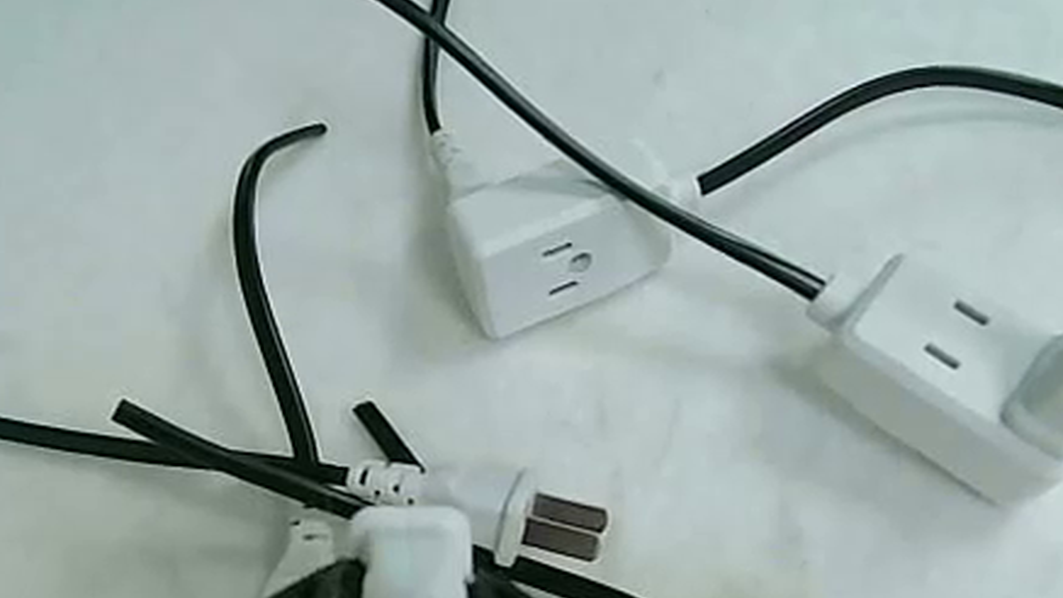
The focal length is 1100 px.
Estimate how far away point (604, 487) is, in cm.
23.5
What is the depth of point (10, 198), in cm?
31.4
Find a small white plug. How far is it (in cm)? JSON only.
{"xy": [499, 501], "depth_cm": 22.0}
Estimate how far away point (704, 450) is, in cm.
23.5
